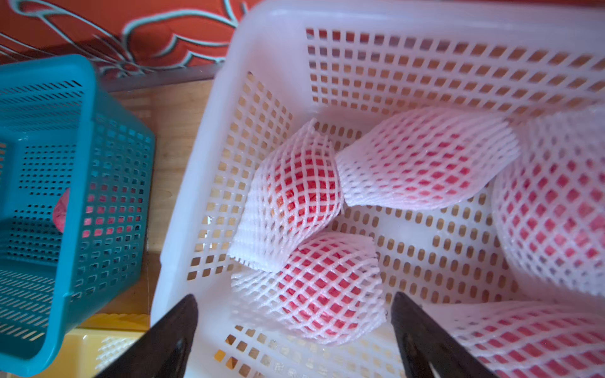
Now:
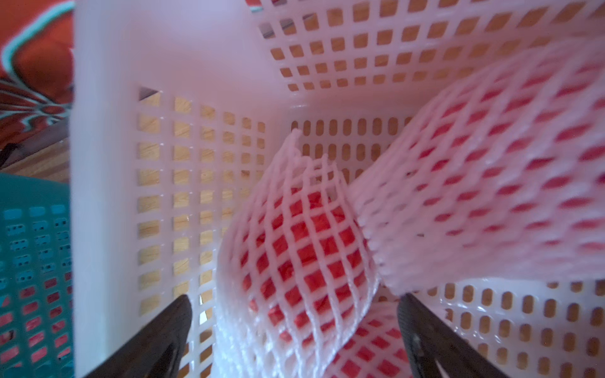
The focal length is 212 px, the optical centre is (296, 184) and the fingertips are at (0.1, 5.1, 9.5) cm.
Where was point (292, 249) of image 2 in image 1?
[303, 167]
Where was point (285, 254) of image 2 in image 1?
[299, 168]
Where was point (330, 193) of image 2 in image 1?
[326, 152]
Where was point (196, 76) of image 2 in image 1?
[270, 75]
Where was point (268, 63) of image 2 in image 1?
[306, 80]
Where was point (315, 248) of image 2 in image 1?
[314, 171]
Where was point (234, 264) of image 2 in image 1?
[271, 170]
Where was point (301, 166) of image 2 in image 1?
[313, 135]
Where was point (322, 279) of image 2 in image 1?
[314, 185]
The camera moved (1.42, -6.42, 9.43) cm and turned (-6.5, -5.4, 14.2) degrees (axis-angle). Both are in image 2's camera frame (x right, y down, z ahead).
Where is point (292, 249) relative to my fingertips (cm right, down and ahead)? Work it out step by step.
Match in image 1: (303, 167)
Lens distortion: small
Corrected for the turn = (303, 167) rotated by (6.5, 5.4, -14.2) degrees = (316, 139)
Shift in y = 139 − 249 = -110 px
Pixels from centre = 139 − 184 = -45 px
Depth = (focal length × move down − pixels from centre × move ahead) ÷ shift = (212 × (-6.42) − (-45) × 9.43) ÷ (-110) = (-1361.04 − (-424.35)) ÷ (-110) = -936.69 ÷ (-110) = 8.5 cm
Right of the camera ≈ -0.2 cm
Down from the camera ≈ 2.4 cm
From the fingertips = (right, down, depth) − fingertips = (-0.2, 2.4, 8.5) − (0.1, 5.1, 9.5) = (-0.3, -2.7, -1.0) cm
Between the fingers? no
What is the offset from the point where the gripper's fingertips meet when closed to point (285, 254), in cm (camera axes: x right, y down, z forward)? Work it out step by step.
Match in image 1: (299, 168)
Lens distortion: small
Corrected for the turn = (299, 168) rotated by (6.5, 5.4, -14.2) degrees = (312, 141)
Shift in y = 141 − 254 = -113 px
Pixels from centre = 141 − 184 = -43 px
Depth = (focal length × move down − pixels from centre × move ahead) ÷ shift = (212 × (-6.42) − (-43) × 9.43) ÷ (-113) = (-1361.04 − (-405.49)) ÷ (-113) = -955.55 ÷ (-113) = 8.5 cm
Right of the camera ≈ -0.4 cm
Down from the camera ≈ 2.6 cm
From the fingertips = (right, down, depth) − fingertips = (-0.4, 2.6, 8.5) − (0.1, 5.1, 9.5) = (-0.5, -2.5, -1.0) cm
Between the fingers? no
